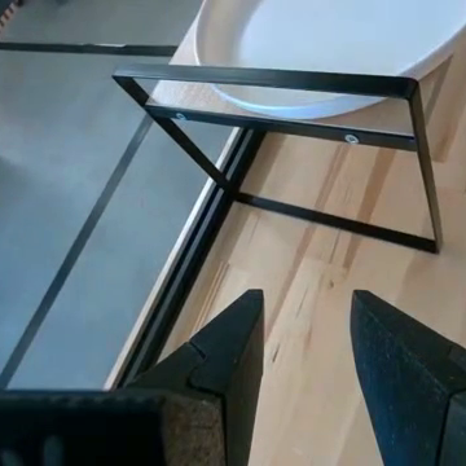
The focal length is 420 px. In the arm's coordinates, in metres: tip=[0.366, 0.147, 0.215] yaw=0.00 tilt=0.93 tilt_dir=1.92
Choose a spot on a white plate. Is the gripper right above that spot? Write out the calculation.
White plate: at (388, 38)
Going straight down, the gripper lands at: (424, 406)
Gap right in the picture ≈ 0.029 m, ignoring height (the point only appears left of the landing spot because of the viewpoint)
Gap up in the picture ≈ 0.174 m
Picture right, in the arm's axes = (cos(yaw), sin(yaw)) = (cos(0.00), sin(0.00)) = (1.000, 0.000)
Picture up, in the arm's axes = (-sin(yaw), cos(yaw)) = (0.000, 1.000)
Move = gap right · picture right + gap up · picture up = 0.029 · (1.000, 0.000) + 0.174 · (0.000, 1.000) = (0.029, 0.174) m
Target = tip + move = (0.366, 0.147) + (0.029, 0.174) = (0.395, 0.321) m
Length of the move = √(0.029² + 0.174²) = 0.176 m
Lined up (within 0.02 m)? 0.176 ≥ 0.02, so no
